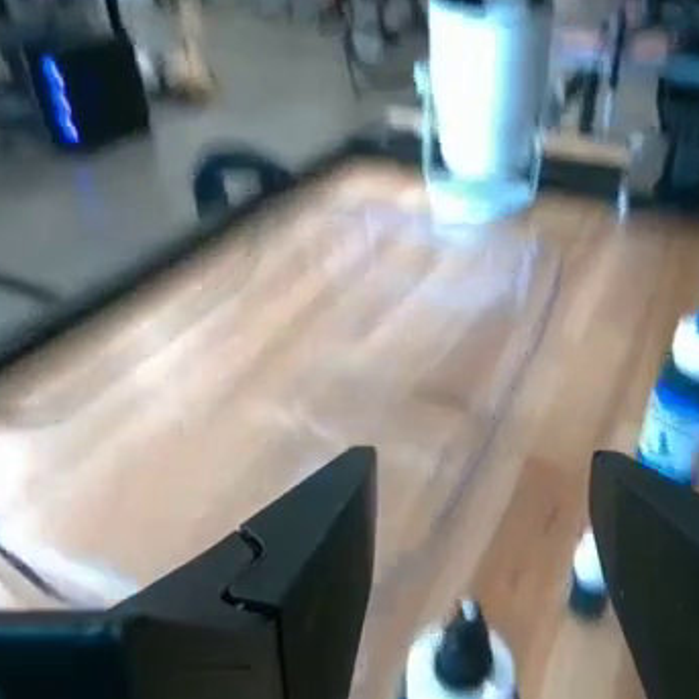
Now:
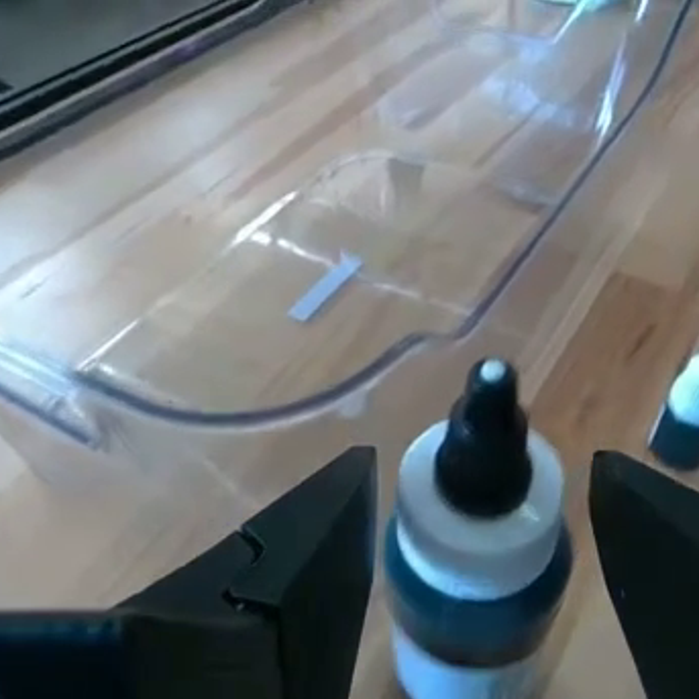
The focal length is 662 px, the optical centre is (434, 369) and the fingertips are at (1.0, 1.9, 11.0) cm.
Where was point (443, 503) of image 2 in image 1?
[439, 685]
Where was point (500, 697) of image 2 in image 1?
out of view
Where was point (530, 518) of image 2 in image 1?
[495, 690]
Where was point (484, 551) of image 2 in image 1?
out of view
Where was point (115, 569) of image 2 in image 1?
out of view
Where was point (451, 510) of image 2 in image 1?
[445, 689]
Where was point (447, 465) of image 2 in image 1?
[442, 665]
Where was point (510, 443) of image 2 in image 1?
[482, 652]
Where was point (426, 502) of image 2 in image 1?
[428, 685]
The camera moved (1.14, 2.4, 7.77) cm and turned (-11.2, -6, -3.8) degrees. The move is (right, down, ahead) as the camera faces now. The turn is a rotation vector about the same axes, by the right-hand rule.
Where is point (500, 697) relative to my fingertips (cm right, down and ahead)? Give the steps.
Same point in image 1: out of view, so can't triangulate
Estimated depth ≈ 14.5 cm
Right of the camera = (x - centre x) · depth / focal length = (500 - 434) · 14.5 / 662 = 1.4 cm
Down from the camera = (y - centre y) · depth / focal length = (697 - 369) · 14.5 / 662 = 7.2 cm
Offset = (right, down, depth) - fingertips = (1.4, 7.2, 14.5) - (1.0, 1.9, 11.0) = (0.4, 5.3, 3.5) cm
Is that point where the fingertips would close? no
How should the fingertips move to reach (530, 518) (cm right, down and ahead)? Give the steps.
Same point in image 1: (495, 690)
Lens distortion: too large to triangulate
Estimated depth ≈ 10.9 cm
Right of the camera = (x - centre x) · depth / focal length = (530 - 434) · 10.9 / 662 = 1.6 cm
Down from the camera = (y - centre y) · depth / focal length = (518 - 369) · 10.9 / 662 = 2.5 cm
Offset = (right, down, depth) - fingertips = (1.6, 2.5, 10.9) - (1.0, 1.9, 11.0) = (0.6, 0.6, -0.1) cm
Is that point where the fingertips would close? yes
